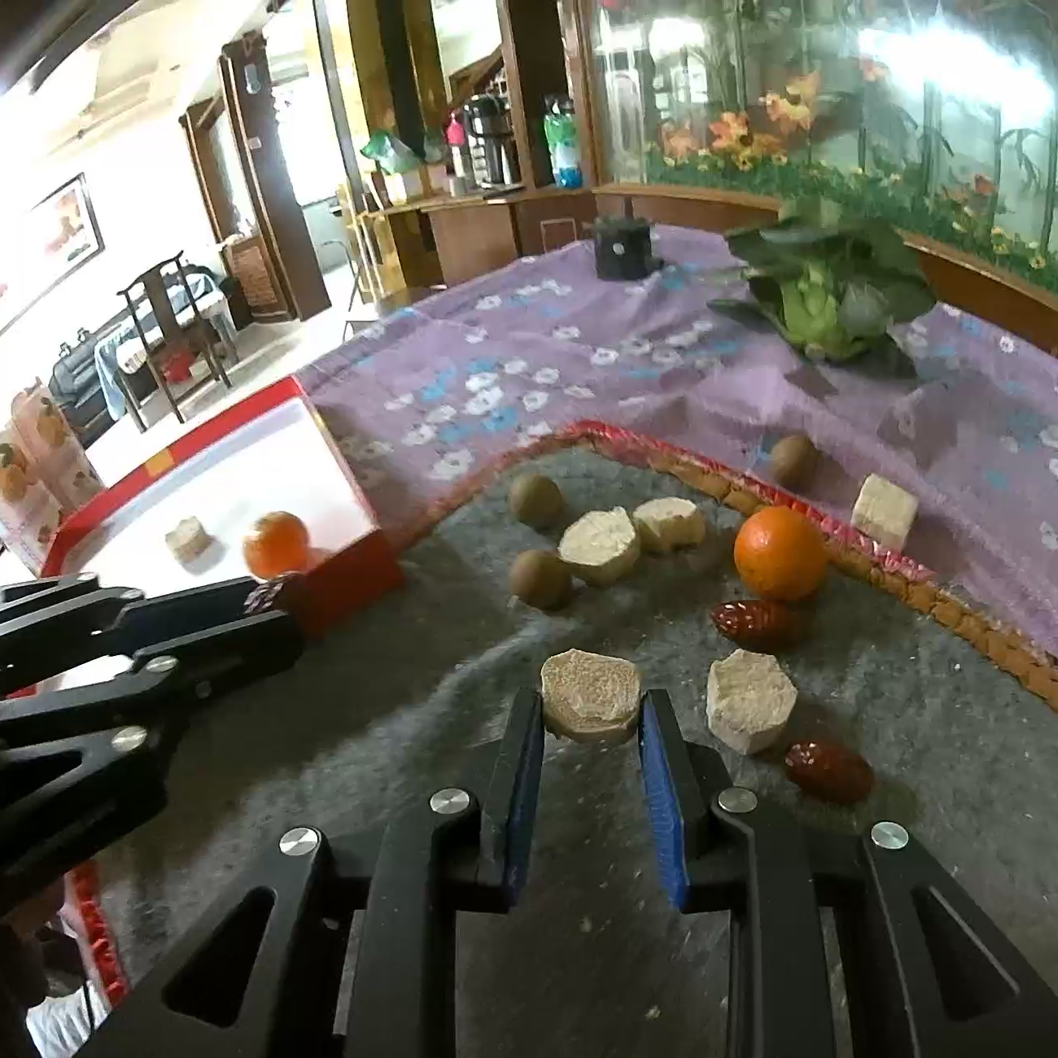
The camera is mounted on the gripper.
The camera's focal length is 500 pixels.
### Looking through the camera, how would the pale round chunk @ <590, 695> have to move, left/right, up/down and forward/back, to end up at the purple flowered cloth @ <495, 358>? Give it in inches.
left: 2.7 / up: 7.6 / forward: 9.0

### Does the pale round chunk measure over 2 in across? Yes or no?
no

